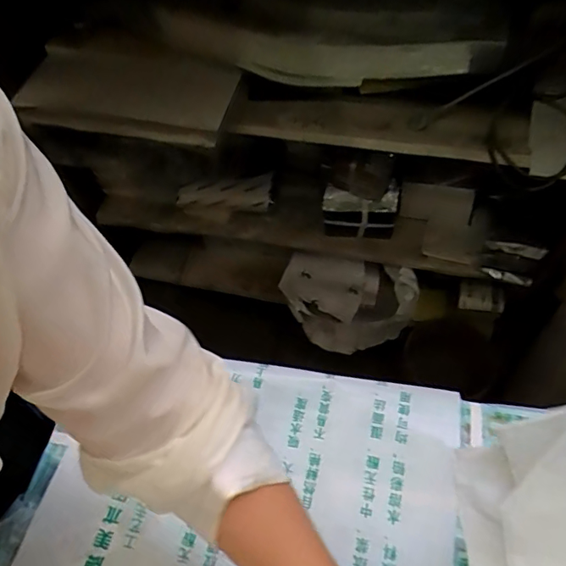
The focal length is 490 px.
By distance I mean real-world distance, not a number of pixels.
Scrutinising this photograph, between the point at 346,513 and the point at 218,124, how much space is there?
66.3 centimetres

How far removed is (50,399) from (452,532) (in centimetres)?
37.8

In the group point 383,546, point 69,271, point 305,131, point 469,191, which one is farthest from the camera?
point 469,191

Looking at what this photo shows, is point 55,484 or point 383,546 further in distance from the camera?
point 55,484

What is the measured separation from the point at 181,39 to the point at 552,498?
85.0 centimetres

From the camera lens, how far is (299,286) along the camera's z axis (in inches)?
44.14

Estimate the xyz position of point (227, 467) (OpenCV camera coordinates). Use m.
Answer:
(-0.035, 0.118, 0.313)

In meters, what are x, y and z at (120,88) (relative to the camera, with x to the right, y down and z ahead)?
(-0.309, -0.371, 0.935)

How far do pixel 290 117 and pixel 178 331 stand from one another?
0.576 meters

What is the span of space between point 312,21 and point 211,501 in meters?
0.732

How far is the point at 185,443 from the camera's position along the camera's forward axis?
0.317 meters

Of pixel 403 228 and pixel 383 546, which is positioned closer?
pixel 383 546

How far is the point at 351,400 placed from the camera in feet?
1.751

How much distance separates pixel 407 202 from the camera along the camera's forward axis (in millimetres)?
1069

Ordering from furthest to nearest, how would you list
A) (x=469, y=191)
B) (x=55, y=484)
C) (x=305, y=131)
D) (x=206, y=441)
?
(x=469, y=191) > (x=305, y=131) > (x=55, y=484) > (x=206, y=441)

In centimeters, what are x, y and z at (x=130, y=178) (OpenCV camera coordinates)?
(-31.9, -22.0, 103.0)

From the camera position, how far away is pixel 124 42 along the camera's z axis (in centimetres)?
90.7

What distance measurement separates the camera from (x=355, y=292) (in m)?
1.102

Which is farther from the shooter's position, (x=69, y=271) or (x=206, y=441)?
(x=206, y=441)

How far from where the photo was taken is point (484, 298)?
106.9 cm

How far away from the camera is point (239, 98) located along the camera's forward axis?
83.1 centimetres

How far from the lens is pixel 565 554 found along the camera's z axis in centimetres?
25.3

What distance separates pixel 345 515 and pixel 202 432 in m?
0.228
